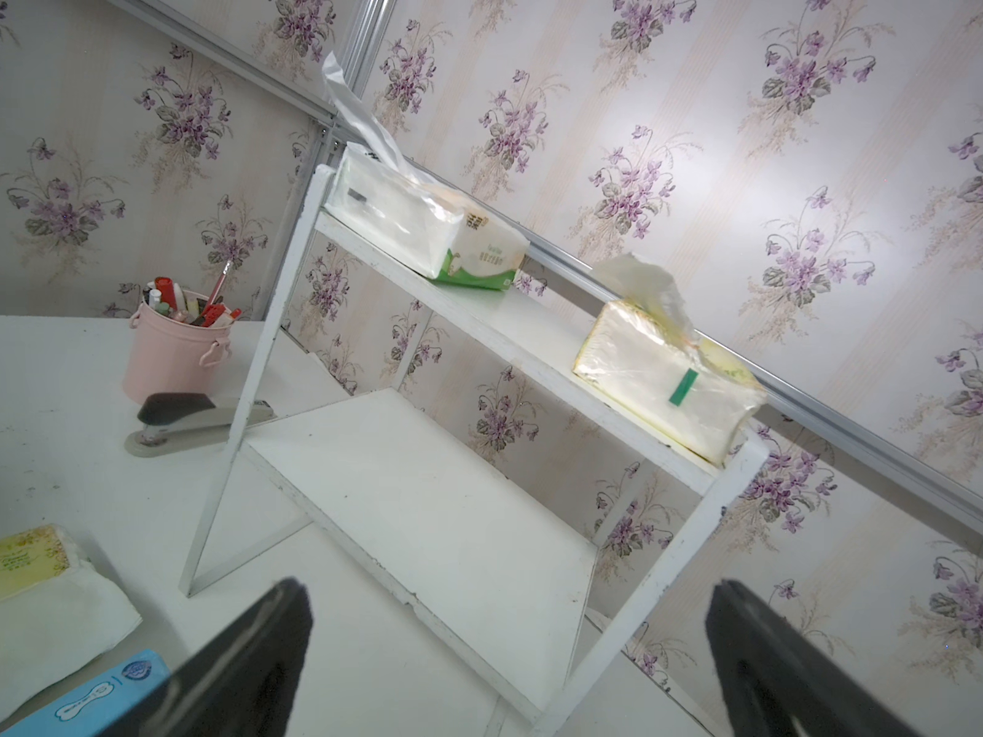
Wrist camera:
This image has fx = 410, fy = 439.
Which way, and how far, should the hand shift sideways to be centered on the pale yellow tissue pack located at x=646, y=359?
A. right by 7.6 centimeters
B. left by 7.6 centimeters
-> A.
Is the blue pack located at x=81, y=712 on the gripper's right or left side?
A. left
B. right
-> A.
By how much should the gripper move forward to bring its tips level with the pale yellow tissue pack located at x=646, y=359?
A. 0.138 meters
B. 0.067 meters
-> A.
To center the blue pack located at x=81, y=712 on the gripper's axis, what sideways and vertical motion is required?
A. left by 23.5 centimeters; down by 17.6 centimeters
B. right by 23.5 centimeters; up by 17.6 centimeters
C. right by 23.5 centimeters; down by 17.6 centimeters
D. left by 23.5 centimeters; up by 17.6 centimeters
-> A.
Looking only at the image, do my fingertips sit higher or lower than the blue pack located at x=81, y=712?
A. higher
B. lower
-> A.
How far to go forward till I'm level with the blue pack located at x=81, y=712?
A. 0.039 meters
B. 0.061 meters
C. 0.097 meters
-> B.
